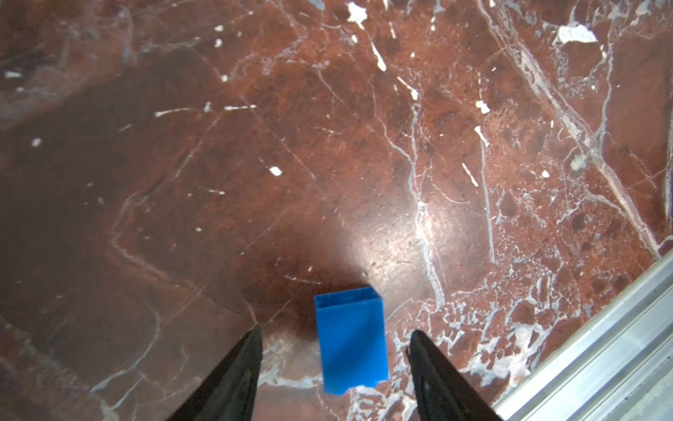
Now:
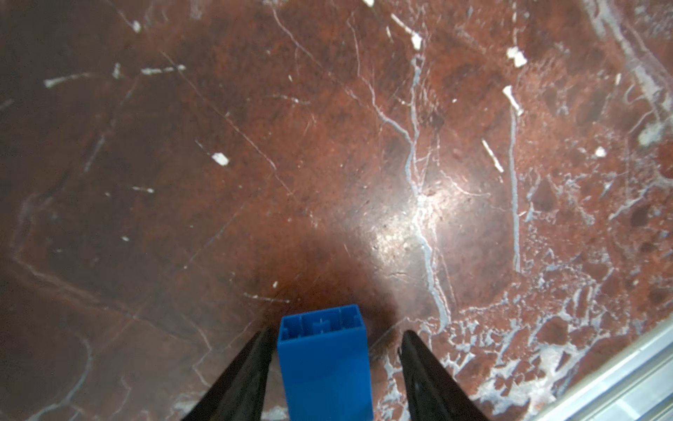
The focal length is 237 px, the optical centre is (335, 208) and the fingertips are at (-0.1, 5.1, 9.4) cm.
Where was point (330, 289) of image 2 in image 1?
[352, 274]
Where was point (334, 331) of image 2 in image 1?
[359, 301]
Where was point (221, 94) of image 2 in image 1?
[279, 125]
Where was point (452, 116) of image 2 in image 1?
[440, 145]
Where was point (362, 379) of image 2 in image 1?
[379, 344]
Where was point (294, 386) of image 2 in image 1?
[329, 347]
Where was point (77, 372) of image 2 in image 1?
[146, 341]
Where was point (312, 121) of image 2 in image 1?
[342, 146]
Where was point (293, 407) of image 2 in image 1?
[326, 368]
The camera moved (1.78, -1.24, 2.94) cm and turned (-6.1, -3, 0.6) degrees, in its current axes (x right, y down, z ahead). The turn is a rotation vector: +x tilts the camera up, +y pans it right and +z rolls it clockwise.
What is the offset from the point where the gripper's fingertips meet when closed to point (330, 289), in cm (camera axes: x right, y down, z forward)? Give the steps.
Match in image 1: (352, 274)
Lens distortion: small
Without the rotation = (352, 274) rotated by (6.1, 3, -0.6) degrees = (365, 248)
Disparity in y = 248 − 289 = -41 px
Pixels from centre = 248 − 208 = 40 px
Depth = (focal length × move down − pixels from centre × move ahead) / disparity = (237 × (-1.24) − 40 × 2.94) / (-41) = (-293.88 − 117.6) / (-41) = -411.48 / (-41) = 10.0 cm
Right of the camera ≈ -0.2 cm
Down from the camera ≈ 3.2 cm
Offset = (right, down, depth) − fingertips = (-0.2, 3.2, 10.0) − (-0.1, 5.1, 9.4) = (-0.1, -1.9, 0.6) cm
Is that point where the fingertips would close? maybe
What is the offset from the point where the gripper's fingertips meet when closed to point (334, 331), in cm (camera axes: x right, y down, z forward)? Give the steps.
Match in image 1: (359, 301)
Lens distortion: small
Without the rotation = (359, 301) rotated by (6.1, 3, -0.6) degrees = (371, 273)
Disparity in y = 273 − 331 = -58 px
Pixels from centre = 273 − 208 = 65 px
Depth = (focal length × move down − pixels from centre × move ahead) / disparity = (237 × (-1.24) − 65 × 2.94) / (-58) = (-293.88 − 191.1) / (-58) = -484.98 / (-58) = 8.4 cm
Right of the camera ≈ 0.0 cm
Down from the camera ≈ 4.0 cm
Offset = (right, down, depth) − fingertips = (0.0, 4.0, 8.4) − (-0.1, 5.1, 9.4) = (0.1, -1.1, -1.0) cm
Is that point where the fingertips would close? maybe
